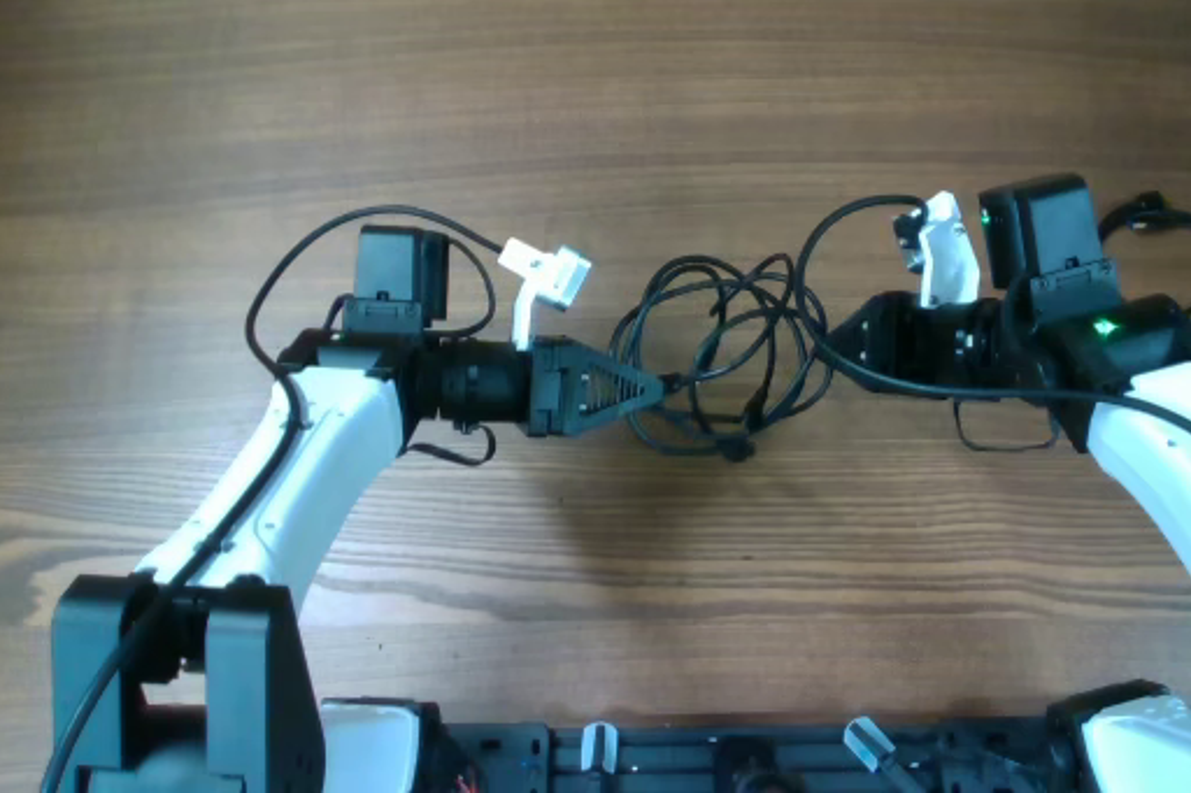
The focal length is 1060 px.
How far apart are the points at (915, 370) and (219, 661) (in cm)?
44.6
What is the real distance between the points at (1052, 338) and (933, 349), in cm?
12.2
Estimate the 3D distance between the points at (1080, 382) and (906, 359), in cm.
15.2
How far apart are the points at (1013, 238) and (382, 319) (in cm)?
39.0
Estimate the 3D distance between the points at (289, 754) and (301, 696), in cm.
2.4
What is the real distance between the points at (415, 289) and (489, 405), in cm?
9.1
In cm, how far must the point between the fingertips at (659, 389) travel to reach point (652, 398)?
1.0
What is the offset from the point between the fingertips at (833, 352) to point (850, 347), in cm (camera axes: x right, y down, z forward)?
1.3, -0.4, 0.4
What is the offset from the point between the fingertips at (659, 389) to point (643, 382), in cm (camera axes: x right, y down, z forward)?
-1.1, -0.5, -1.0
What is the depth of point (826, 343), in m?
0.774
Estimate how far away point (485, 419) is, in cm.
71.7
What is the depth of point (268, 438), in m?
0.538
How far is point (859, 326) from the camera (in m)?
0.743
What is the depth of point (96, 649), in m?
0.425
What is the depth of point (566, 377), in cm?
72.0
